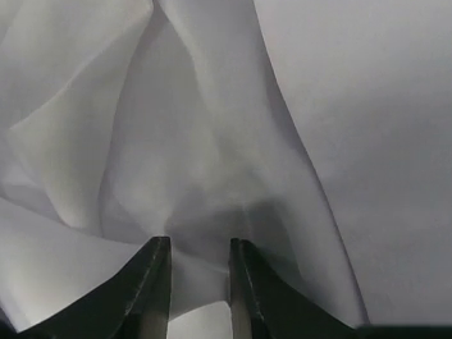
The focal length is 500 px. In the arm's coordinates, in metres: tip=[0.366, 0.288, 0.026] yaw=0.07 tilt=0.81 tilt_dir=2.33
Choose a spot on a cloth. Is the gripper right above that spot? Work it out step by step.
Cloth: pixel (286, 68)
Going straight down, the gripper lands at: (201, 248)
Error right in the image ≈ 0.024 m
Error up in the image ≈ 0.053 m
Image right, in the arm's axes = (cos(yaw), sin(yaw)) = (cos(0.07), sin(0.07)) = (0.998, 0.070)
Image up, in the arm's axes = (-sin(yaw), cos(yaw)) = (-0.070, 0.998)
Move = error right × image right + error up × image up = 0.024 × (0.998, 0.070) + 0.053 × (-0.070, 0.998) = (0.020, 0.055) m
Target = tip + move = (0.366, 0.288) + (0.020, 0.055) = (0.386, 0.343) m
Distance to move = √(0.020² + 0.055²) = 0.059 m
Lined up (within 0.02 m)? 0.059 ≥ 0.02, so no
